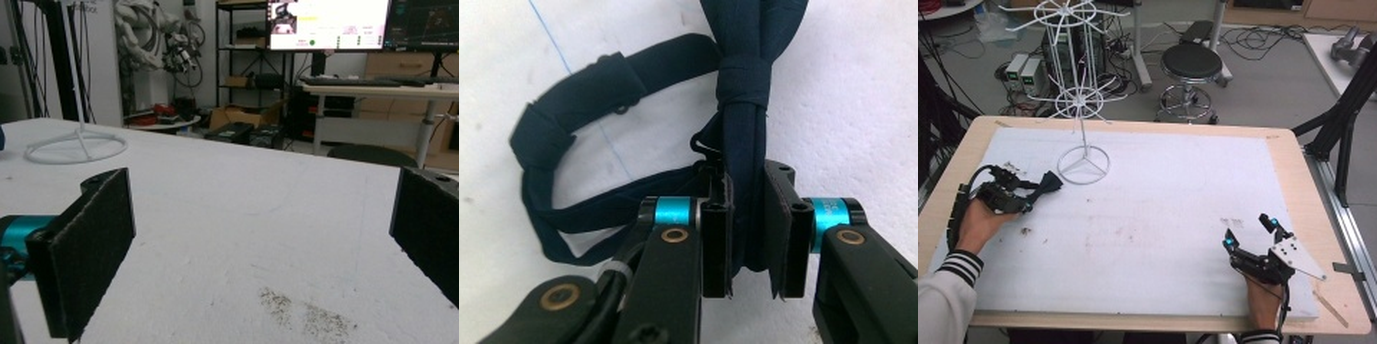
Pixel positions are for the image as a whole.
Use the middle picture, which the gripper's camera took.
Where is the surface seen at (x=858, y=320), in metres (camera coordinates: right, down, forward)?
(0.030, 0.027, 0.053)

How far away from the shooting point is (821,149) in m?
0.121

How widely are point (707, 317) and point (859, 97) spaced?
4.16 inches

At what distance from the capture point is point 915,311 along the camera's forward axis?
4.7 centimetres

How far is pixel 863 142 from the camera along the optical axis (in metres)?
0.119

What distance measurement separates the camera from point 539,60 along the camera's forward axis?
0.142m

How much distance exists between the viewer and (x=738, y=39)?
8.7 centimetres

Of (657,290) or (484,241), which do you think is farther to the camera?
(484,241)

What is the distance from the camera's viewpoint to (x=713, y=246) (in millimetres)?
78

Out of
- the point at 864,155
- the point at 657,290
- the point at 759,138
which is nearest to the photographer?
the point at 657,290

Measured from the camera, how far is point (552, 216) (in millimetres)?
103

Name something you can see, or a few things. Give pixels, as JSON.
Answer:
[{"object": "unlabelled navy bow tie", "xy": [743, 122]}]

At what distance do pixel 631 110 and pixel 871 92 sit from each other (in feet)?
0.327

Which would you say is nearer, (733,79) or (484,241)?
(733,79)

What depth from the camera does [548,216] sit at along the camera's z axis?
0.338ft

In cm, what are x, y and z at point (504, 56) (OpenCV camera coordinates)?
(-8.1, -5.1, 14.4)

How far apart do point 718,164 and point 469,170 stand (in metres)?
0.107

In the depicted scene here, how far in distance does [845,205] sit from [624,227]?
68 millimetres
